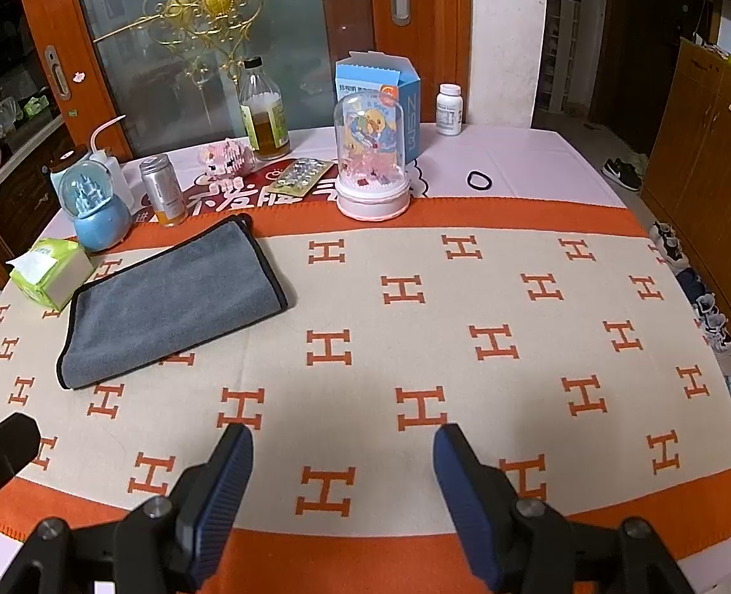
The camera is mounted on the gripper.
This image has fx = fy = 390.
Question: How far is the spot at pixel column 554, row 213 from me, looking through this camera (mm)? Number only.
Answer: 543

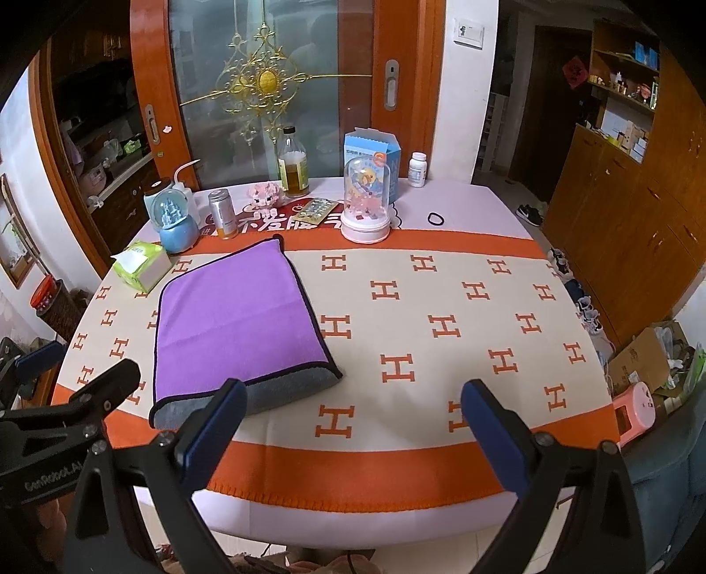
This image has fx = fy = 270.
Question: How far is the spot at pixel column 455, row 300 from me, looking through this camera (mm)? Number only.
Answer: 455

